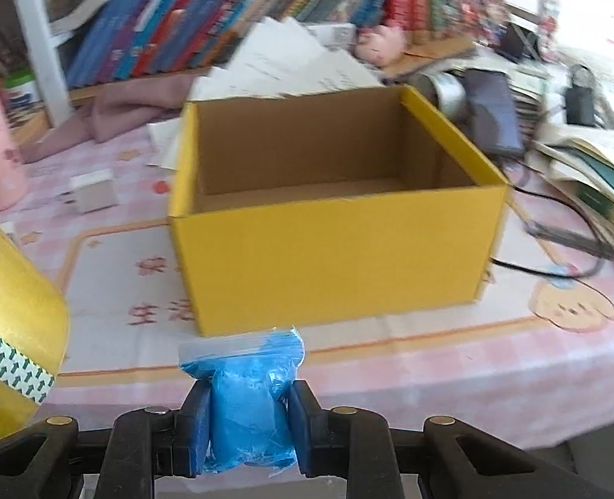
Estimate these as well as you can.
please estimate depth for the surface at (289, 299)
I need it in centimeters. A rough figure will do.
33 cm
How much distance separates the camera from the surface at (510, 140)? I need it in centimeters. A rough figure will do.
56 cm
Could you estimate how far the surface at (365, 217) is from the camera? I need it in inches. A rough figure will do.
12 in
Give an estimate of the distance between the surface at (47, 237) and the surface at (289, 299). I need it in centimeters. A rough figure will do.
32 cm
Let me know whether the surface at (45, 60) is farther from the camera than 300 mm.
Yes
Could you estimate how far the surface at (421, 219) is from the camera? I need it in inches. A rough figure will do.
12 in
